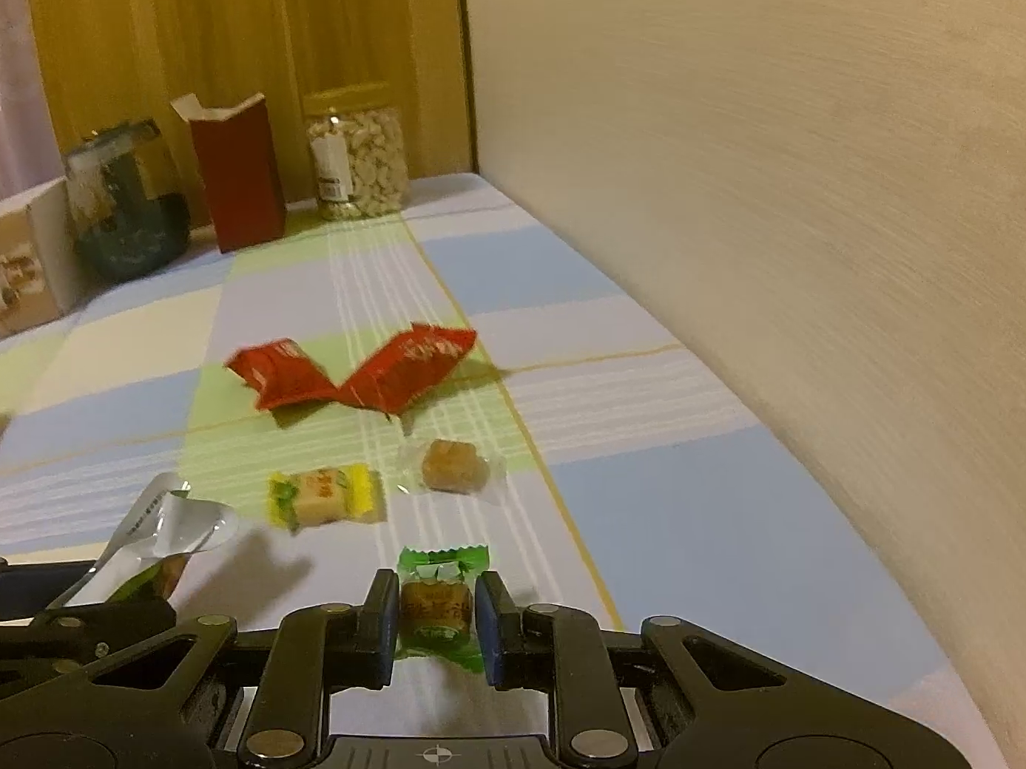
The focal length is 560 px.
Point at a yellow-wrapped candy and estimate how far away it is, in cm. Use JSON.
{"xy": [324, 503], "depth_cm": 22.3}
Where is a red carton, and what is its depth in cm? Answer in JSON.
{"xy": [239, 177], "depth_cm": 45.9}
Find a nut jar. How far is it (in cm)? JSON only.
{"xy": [357, 163], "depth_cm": 48.6}
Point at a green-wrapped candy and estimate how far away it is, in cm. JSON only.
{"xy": [436, 602], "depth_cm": 13.1}
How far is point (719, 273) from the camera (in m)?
0.259
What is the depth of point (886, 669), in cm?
13.9
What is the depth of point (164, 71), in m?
0.461
